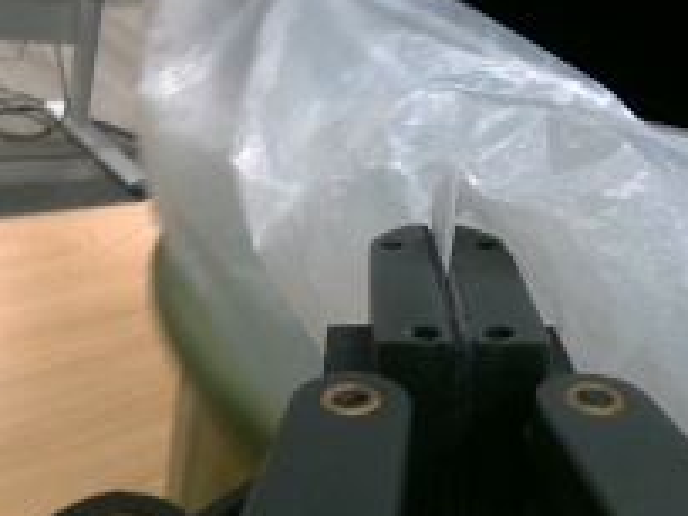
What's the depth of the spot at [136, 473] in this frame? The spot at [136, 473] sits about 0.382 m away.
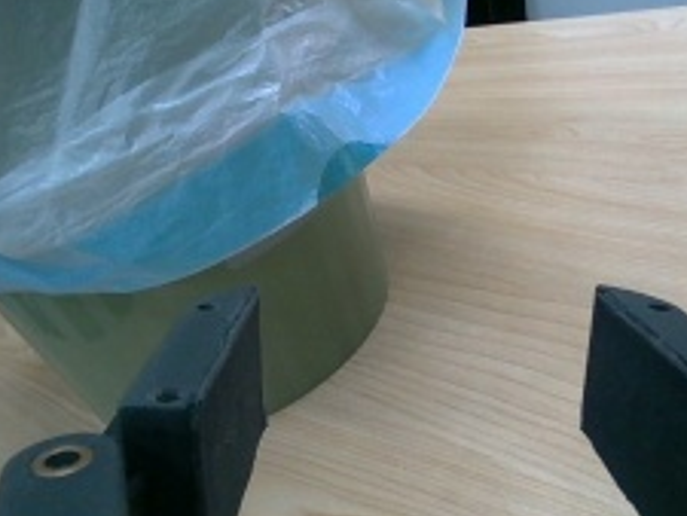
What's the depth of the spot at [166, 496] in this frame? The spot at [166, 496] sits about 0.073 m away.
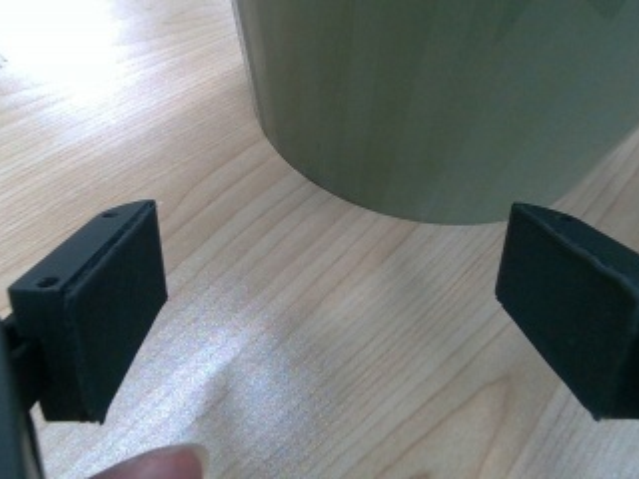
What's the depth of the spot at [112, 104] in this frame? The spot at [112, 104] sits about 0.198 m away.
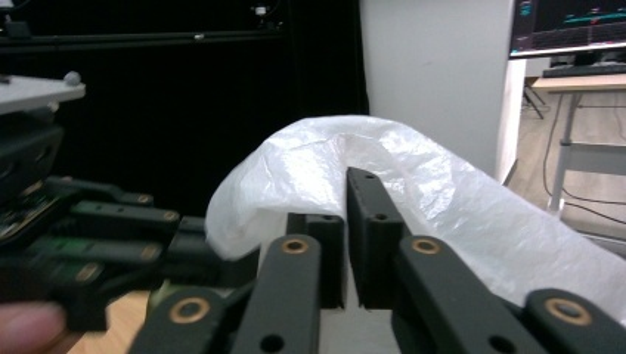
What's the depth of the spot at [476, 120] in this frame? The spot at [476, 120] sits about 1.645 m away.
